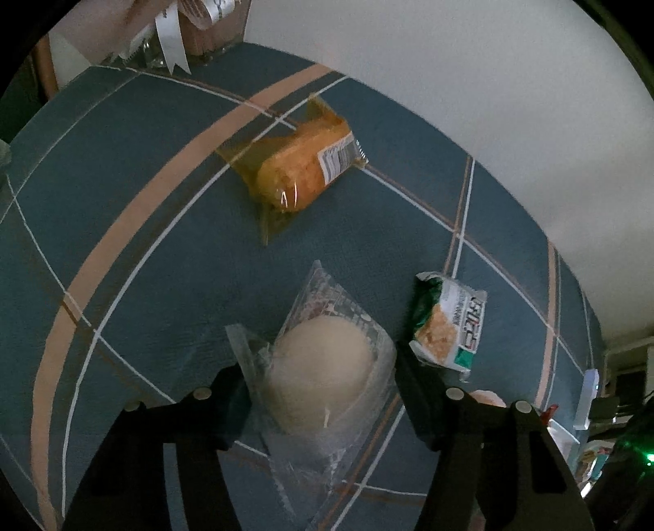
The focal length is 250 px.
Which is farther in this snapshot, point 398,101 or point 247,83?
point 398,101

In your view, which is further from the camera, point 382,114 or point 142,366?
point 382,114

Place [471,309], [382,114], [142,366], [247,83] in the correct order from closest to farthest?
[142,366] → [471,309] → [247,83] → [382,114]

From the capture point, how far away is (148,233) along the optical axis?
0.445 feet

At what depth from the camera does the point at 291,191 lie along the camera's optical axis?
13.7 centimetres

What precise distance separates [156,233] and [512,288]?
329 mm

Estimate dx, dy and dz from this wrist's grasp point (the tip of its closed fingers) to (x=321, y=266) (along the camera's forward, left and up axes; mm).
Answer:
(33, 2, 44)

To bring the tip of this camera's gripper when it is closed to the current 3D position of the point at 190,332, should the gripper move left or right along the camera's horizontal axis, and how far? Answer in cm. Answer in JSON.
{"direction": "left", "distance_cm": 7.9}

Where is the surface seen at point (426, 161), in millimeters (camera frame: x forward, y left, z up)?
(231, -107, 127)

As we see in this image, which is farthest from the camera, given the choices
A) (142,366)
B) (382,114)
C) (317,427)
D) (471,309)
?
(382,114)

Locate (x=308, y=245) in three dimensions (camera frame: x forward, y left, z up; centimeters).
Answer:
(16.5, 1.1, 2.3)

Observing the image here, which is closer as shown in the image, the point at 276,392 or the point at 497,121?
the point at 276,392

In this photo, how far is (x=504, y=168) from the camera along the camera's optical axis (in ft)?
0.844

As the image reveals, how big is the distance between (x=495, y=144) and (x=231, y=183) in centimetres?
32.0

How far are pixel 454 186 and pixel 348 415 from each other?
246 millimetres

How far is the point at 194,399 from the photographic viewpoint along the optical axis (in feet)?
0.228

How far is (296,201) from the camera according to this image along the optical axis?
0.143 metres

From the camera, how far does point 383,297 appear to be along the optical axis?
0.559ft

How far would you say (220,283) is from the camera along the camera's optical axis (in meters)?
0.142

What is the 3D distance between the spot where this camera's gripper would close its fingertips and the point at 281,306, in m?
0.038

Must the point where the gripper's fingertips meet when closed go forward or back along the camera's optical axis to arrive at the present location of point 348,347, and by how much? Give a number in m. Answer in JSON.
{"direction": "back", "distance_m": 0.026}

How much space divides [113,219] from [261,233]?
0.116m

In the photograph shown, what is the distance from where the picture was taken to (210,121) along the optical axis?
0.172 m

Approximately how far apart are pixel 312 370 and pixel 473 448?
6.6 cm

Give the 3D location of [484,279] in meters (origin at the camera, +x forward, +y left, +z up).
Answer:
(0.207, -0.152, 0.001)

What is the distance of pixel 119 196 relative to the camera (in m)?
0.134

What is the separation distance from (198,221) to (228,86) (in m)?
0.172
